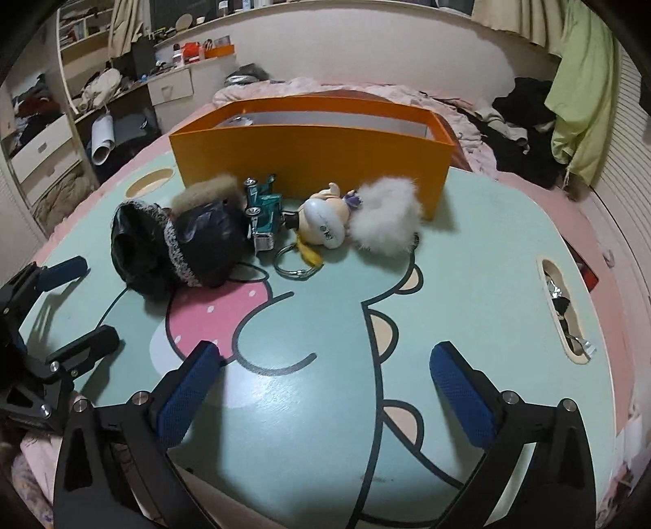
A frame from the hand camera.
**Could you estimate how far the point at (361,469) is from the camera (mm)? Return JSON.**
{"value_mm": 86}

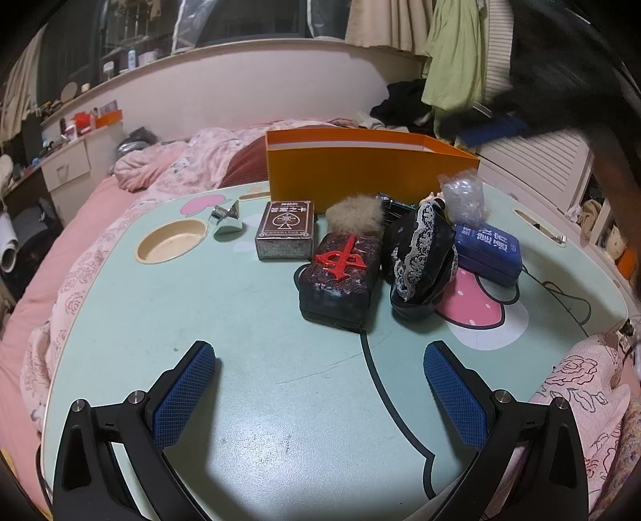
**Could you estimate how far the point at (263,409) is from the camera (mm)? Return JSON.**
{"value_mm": 94}

